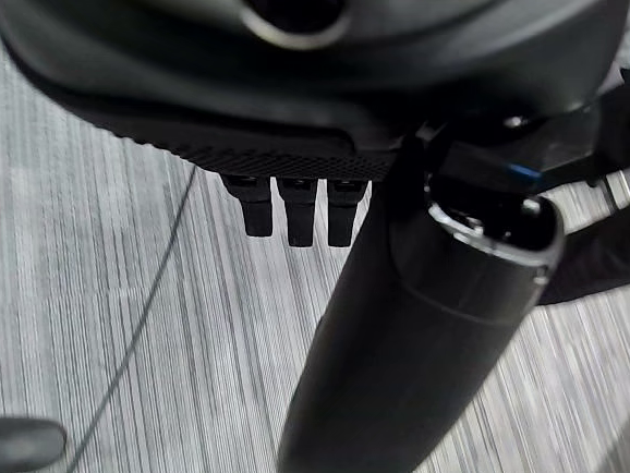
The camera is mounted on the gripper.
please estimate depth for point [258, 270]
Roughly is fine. 66 cm
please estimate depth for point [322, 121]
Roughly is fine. 6 cm
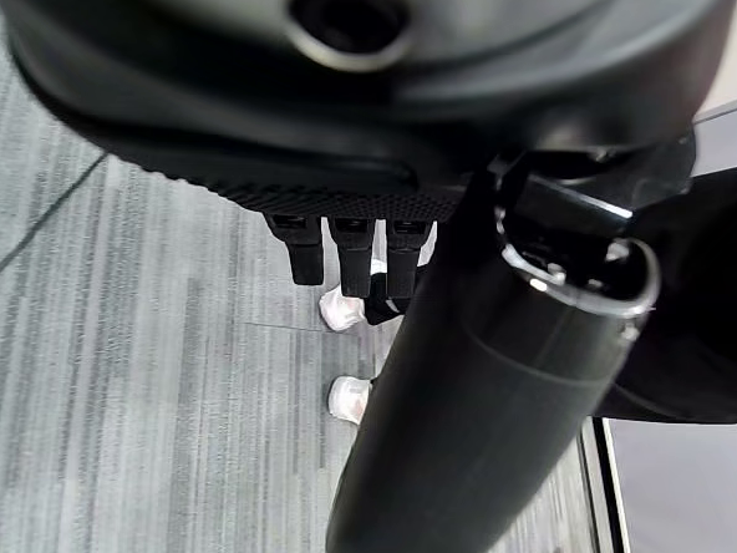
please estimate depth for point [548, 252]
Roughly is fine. 6 cm
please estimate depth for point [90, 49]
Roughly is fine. 5 cm
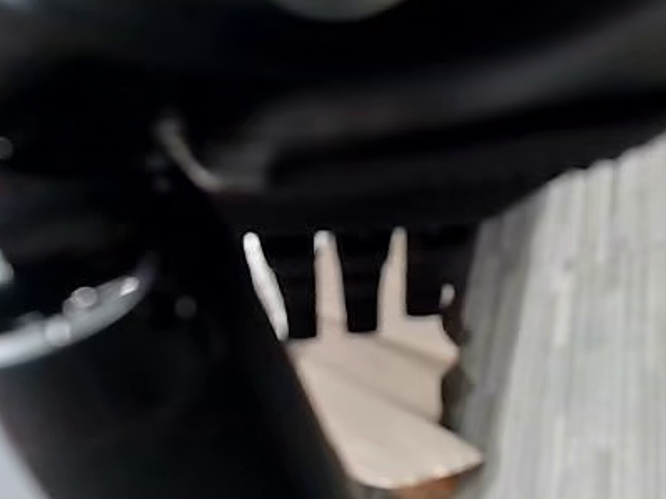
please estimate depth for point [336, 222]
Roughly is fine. 7 cm
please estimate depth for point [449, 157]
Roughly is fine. 5 cm
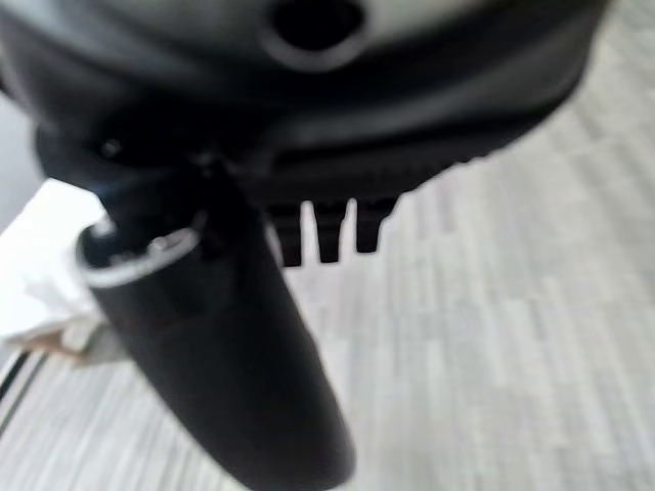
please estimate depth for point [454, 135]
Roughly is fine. 5 cm
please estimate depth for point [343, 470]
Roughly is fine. 8 cm
